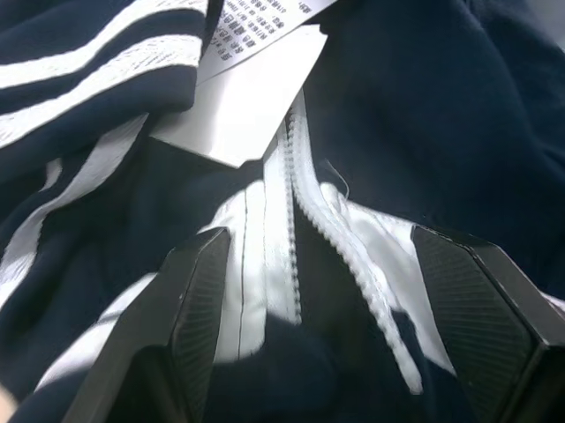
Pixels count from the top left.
The white-edged zipper at pixel (341, 239) appears at a camera distance of 10.3 centimetres.
The camera is separated from point (454, 78) by 11.1 centimetres.
Measured from the camera, the closer of point (34, 359) and point (139, 164) is point (34, 359).
Point (120, 181) appears at a camera distance of 11.5 centimetres.
From where the picture was taken, point (111, 213) is about 11.5 centimetres away.
Point (299, 211) is at a depth of 11.0 centimetres.
